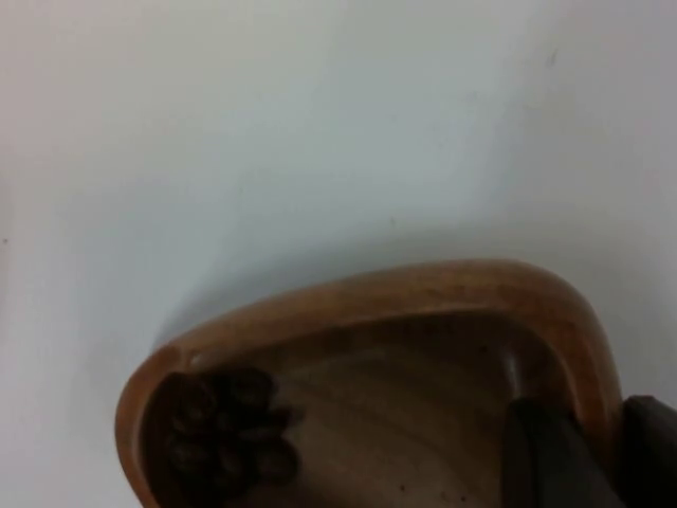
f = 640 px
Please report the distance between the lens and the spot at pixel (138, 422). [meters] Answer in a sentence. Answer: It's roughly 0.126 meters from the lens.
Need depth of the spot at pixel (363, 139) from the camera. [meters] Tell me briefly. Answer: Roughly 0.143 meters.
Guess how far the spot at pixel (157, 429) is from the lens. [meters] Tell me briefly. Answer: 0.127 meters.
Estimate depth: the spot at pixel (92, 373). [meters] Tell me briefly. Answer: Close to 0.147 meters.
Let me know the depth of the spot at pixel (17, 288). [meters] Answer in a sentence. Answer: I'd estimate 0.149 meters.
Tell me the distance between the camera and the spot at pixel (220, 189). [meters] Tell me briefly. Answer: Roughly 0.145 meters.
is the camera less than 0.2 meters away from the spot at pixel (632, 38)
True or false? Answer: True.
